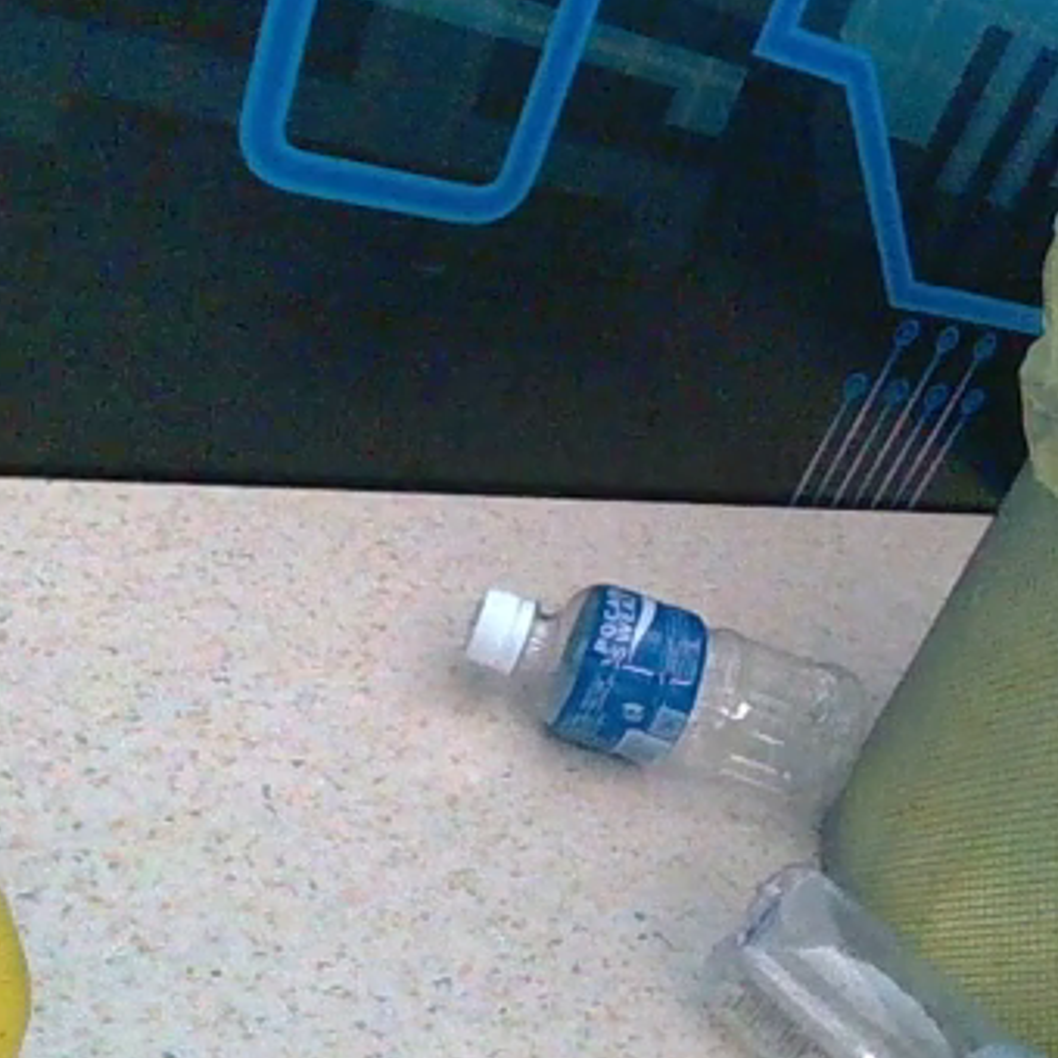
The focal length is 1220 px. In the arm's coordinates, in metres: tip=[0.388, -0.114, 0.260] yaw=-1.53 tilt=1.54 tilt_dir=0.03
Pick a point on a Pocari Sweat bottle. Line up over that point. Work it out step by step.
Pocari Sweat bottle: at (661, 676)
Spot straight below the gripper: below the picture
Offset right in the picture ≈ 0.095 m
Offset up in the picture ≈ 0.315 m
Picture right, in the arm's axes = (cos(yaw), sin(yaw)) = (cos(-1.53), sin(-1.53)) = (0.041, -0.999)
Picture up, in the arm's axes = (-sin(yaw), cos(yaw)) = (0.999, 0.041)
Move = offset right × picture right + offset up × picture up = 0.095 × (0.041, -0.999) + 0.315 × (0.999, 0.041) = (0.319, -0.082) m
New position = tip + move = (0.388, -0.114) + (0.319, -0.082) = (0.707, -0.196) m
Length of the move = √(0.319² + (-0.082)²) = 0.329 m
Lined up before moving (within 0.02 m)? 0.329 ≥ 0.02, so no
